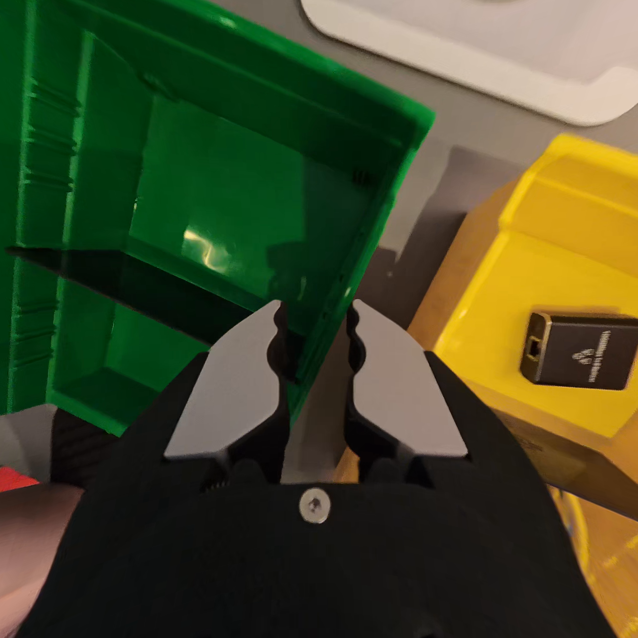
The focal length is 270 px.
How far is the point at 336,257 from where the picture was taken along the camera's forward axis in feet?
0.704

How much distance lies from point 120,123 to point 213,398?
0.231 metres

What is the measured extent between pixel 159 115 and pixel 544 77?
0.267 meters

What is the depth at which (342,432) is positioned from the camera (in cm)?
26.2

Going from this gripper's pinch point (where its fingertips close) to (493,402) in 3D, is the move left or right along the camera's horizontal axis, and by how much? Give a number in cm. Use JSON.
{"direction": "right", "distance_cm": 14.9}

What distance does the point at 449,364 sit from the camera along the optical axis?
224mm

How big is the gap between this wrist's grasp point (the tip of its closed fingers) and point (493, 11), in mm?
209

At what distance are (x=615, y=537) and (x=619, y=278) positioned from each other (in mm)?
186

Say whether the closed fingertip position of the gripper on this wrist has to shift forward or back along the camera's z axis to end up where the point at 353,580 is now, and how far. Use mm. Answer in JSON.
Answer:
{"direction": "back", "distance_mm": 104}

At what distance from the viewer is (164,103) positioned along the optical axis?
0.674 feet

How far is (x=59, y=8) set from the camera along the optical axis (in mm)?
142

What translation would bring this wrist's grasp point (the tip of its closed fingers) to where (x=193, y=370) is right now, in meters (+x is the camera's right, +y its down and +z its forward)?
(-0.039, 0.023, -0.059)

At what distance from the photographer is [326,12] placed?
0.572 feet

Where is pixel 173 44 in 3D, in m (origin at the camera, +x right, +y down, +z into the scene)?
(-0.070, -0.133, 0.129)

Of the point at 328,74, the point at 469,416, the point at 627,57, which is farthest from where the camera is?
the point at 627,57

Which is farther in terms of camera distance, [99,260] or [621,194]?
[99,260]

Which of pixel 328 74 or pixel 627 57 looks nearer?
pixel 328 74

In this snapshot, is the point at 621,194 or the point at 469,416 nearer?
the point at 469,416

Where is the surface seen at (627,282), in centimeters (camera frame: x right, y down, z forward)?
(21.6, -2.5, 18.7)

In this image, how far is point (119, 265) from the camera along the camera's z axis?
8.20 inches

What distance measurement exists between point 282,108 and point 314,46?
84 mm

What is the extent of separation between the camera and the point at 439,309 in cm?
14.7

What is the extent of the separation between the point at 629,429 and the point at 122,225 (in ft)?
1.450

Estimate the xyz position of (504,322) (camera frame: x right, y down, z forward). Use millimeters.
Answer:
(145, 3, 208)

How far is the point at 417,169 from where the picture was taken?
19.4 cm

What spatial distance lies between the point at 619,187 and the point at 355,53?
0.579 ft

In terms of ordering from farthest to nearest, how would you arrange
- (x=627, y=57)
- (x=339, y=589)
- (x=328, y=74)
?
(x=627, y=57) → (x=328, y=74) → (x=339, y=589)
